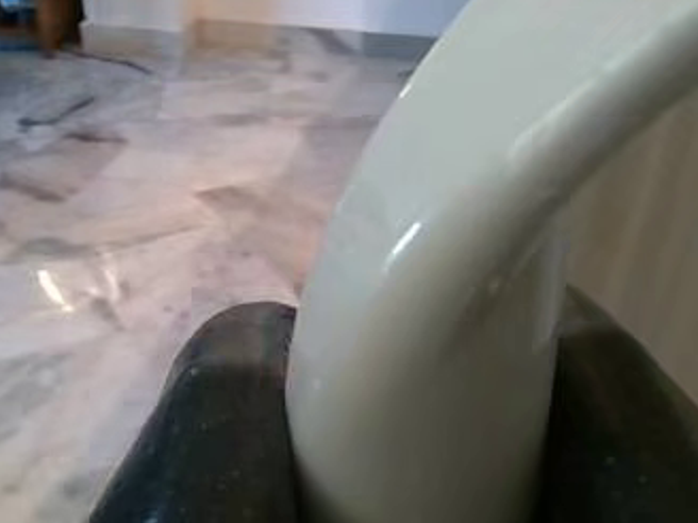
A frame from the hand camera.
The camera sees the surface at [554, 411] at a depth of seven centimetres.
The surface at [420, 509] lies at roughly six centimetres from the camera.
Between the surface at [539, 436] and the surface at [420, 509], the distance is one centimetre.
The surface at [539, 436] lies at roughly seven centimetres from the camera.
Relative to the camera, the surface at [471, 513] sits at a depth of six centimetres.
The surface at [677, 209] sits seventy-three centimetres from the camera.
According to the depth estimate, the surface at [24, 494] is one hundred five centimetres from the camera.
